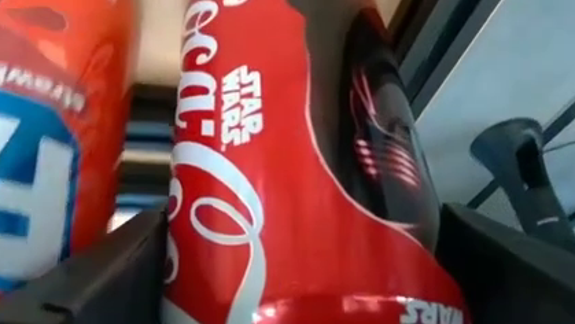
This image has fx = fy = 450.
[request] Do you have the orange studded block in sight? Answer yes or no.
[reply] No
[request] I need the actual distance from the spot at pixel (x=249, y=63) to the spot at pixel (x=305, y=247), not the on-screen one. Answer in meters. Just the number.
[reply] 0.042
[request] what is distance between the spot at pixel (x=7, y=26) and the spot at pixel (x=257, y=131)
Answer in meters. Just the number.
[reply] 0.056
